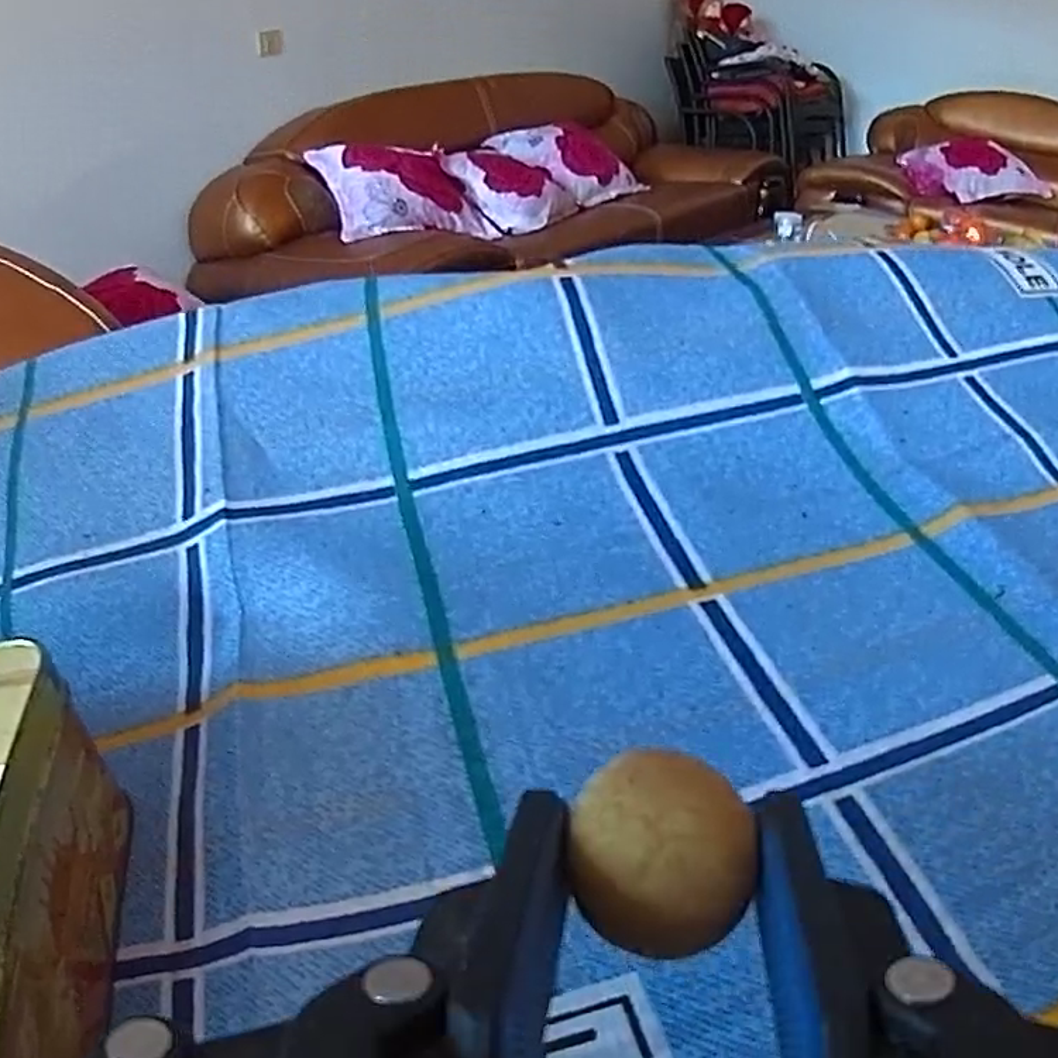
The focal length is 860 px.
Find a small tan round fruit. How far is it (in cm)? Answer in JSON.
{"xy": [656, 830], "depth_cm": 10.5}
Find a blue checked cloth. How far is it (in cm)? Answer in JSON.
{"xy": [861, 531], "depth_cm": 28.1}
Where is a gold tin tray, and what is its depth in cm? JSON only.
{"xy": [30, 982], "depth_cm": 11.5}
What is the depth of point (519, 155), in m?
2.52
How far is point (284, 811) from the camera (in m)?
0.19
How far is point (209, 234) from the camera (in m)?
2.09
